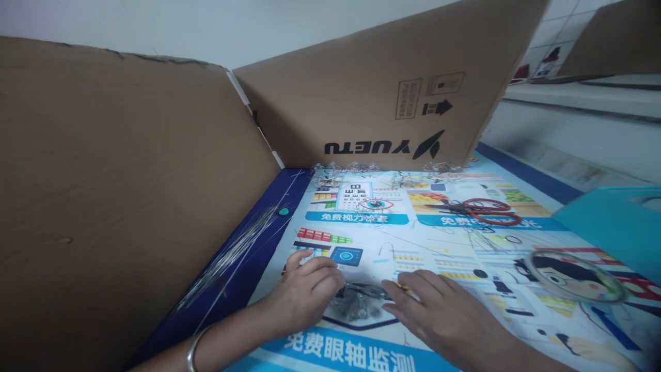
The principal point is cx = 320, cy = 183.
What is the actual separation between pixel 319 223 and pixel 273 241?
0.398 ft

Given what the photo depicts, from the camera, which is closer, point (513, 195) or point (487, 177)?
point (513, 195)

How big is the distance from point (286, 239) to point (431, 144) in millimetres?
524

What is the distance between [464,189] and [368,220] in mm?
287

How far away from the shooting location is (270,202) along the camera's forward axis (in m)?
0.530

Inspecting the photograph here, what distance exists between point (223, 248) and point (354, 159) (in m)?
0.515

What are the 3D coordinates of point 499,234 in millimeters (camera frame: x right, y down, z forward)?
(341, 128, 311)

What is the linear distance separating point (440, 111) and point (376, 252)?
0.467 metres

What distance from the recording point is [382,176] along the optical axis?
551 mm

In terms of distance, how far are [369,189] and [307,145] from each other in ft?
1.065

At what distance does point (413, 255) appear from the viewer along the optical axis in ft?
0.995

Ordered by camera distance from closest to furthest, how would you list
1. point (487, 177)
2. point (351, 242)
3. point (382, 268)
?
point (382, 268) → point (351, 242) → point (487, 177)

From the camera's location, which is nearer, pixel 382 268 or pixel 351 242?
pixel 382 268

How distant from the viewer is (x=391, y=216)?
1.291ft

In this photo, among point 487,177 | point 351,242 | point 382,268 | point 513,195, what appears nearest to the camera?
point 382,268

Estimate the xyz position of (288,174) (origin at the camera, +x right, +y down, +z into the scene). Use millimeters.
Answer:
(-135, -53, 689)

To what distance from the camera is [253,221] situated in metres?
0.463

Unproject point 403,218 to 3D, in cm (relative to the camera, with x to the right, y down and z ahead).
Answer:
(19.5, 10.6, 38.3)

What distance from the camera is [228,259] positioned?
14.27 inches

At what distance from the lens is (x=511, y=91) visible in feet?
2.035

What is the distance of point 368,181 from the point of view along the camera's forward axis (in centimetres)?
54.5

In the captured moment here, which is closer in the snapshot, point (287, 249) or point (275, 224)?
point (287, 249)

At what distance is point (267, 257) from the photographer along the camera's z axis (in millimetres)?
351
